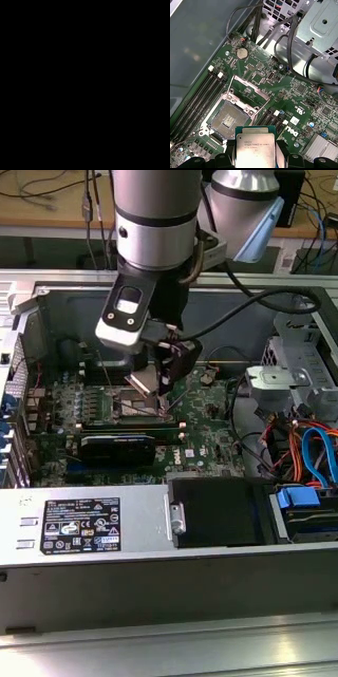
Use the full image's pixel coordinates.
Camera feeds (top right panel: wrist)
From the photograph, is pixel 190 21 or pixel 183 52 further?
pixel 183 52

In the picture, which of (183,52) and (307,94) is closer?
(183,52)

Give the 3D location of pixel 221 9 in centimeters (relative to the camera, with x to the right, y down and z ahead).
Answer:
(-4.3, -10.0, 18.6)

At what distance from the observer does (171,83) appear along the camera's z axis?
18.4 cm

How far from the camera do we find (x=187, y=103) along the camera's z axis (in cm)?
24.4

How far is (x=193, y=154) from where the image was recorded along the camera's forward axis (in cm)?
23.8

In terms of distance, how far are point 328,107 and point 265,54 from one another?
14.8cm

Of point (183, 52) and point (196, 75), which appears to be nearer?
point (183, 52)

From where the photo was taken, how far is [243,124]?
242mm

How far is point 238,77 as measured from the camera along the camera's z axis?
0.25 meters

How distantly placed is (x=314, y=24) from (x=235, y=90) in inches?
6.15

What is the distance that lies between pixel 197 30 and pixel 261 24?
0.497 feet

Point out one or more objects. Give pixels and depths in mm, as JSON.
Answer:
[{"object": "metal drive cage", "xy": [329, 24], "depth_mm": 175}, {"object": "cpu", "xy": [255, 147], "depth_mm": 149}, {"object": "coin battery", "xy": [242, 53], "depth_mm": 250}]

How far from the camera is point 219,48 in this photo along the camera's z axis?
257 millimetres

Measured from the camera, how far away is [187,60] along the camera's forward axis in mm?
184

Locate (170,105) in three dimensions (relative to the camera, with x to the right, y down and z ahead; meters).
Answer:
(-0.141, 0.037, 0.224)

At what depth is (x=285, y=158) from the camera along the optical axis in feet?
0.37
